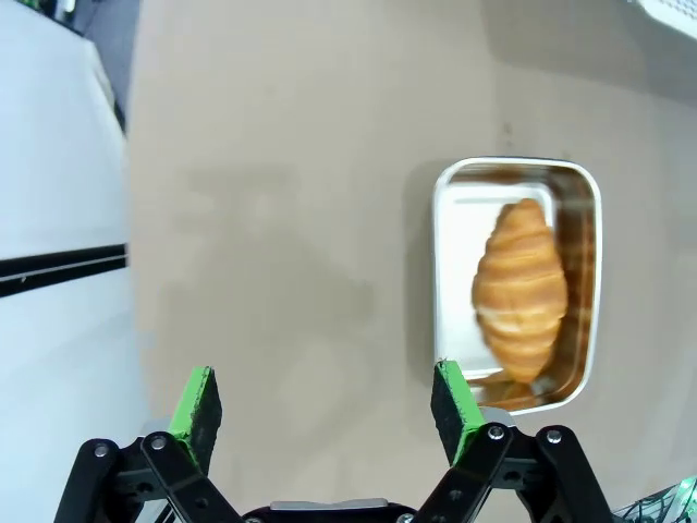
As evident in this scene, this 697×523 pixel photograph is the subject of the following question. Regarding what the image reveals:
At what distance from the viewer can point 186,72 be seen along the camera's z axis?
0.28m

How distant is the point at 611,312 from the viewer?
31.2 cm

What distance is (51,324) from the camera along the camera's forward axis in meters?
0.64

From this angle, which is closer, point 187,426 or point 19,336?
point 187,426

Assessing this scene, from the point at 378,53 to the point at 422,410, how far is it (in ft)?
0.98

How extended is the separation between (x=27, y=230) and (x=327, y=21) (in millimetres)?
767

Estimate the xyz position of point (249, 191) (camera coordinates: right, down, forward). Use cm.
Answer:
(-7.7, -5.9, 29.9)

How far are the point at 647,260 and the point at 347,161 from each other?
0.30 meters

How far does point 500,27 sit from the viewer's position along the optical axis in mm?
279

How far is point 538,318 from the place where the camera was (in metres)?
0.27

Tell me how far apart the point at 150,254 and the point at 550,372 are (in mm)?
355

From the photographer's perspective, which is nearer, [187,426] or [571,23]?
[187,426]

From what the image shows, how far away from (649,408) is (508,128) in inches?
13.33

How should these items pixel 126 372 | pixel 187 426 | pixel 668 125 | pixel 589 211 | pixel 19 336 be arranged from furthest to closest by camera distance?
pixel 126 372 > pixel 19 336 > pixel 668 125 > pixel 589 211 > pixel 187 426

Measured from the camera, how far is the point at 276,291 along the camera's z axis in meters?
0.31

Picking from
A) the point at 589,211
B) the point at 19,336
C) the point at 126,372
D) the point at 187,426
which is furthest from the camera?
the point at 126,372

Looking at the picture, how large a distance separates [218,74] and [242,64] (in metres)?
0.02

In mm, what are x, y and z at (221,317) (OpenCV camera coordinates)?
(-105, 41, 313)

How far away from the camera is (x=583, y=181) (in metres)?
0.25

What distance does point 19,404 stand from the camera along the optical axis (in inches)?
19.71

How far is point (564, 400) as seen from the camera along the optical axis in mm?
266

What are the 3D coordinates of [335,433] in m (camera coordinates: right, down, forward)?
(-0.011, 0.146, 0.327)

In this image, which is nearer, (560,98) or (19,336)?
(560,98)
